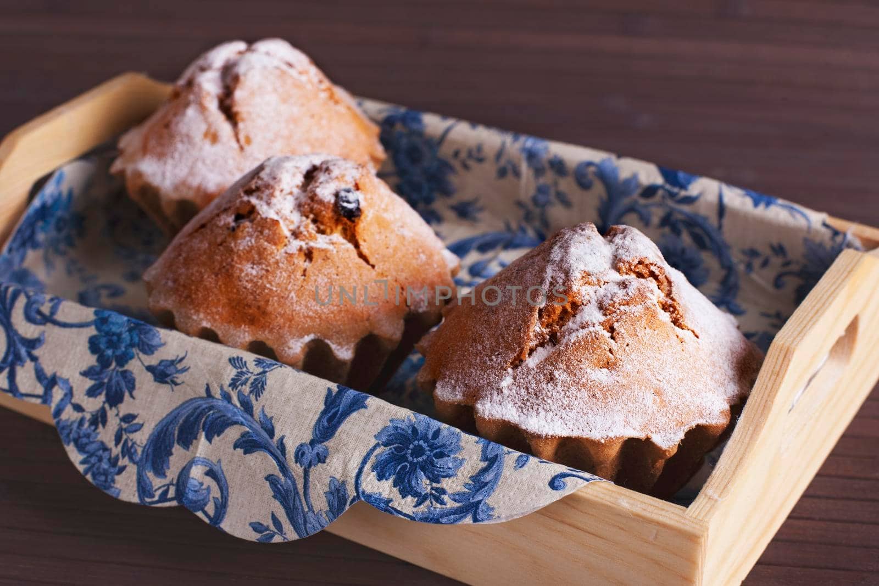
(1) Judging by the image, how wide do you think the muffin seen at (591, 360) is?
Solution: around 3.2 inches
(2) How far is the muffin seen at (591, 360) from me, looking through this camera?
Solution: around 15.4 inches
